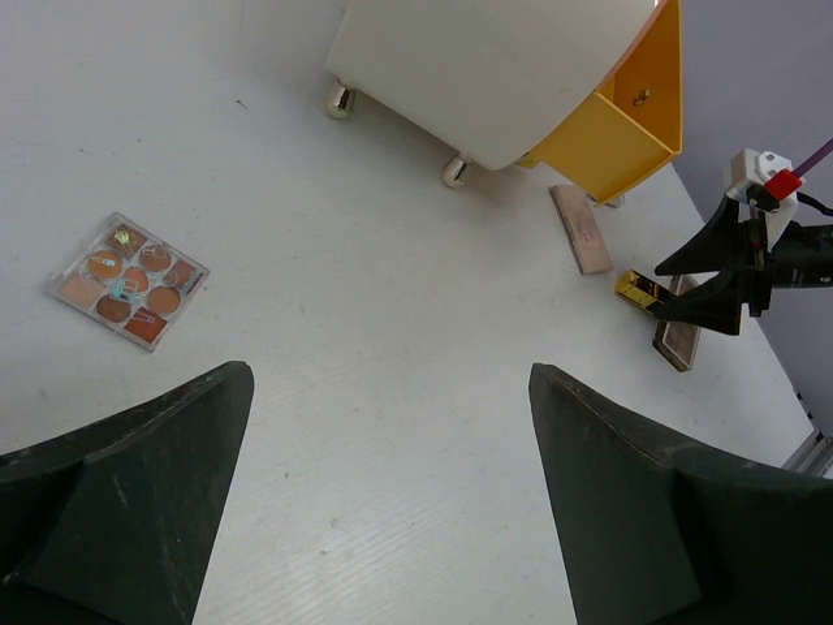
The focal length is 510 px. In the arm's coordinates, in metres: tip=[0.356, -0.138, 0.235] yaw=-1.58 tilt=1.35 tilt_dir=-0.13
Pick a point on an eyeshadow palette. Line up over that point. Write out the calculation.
Eyeshadow palette: pixel (134, 283)
Spot straight below the gripper: (237, 470)
Gap right in the image: about -0.081 m
Gap up in the image: about 0.109 m
Image right, in the arm's axes = (cos(yaw), sin(yaw)) = (cos(-1.58), sin(-1.58)) = (-0.009, -1.000)
Image up, in the arm's axes = (-sin(yaw), cos(yaw)) = (1.000, -0.009)
Move = gap right * image right + gap up * image up = -0.081 * (-0.009, -1.000) + 0.109 * (1.000, -0.009) = (0.110, 0.080) m
Goal = tip + move = (0.356, -0.138) + (0.110, 0.080) = (0.466, -0.058) m
Length of the move = sqrt(0.110^2 + 0.080^2) = 0.136 m
Lined up before the move (within 0.02 m)? 0.136 >= 0.02, so no
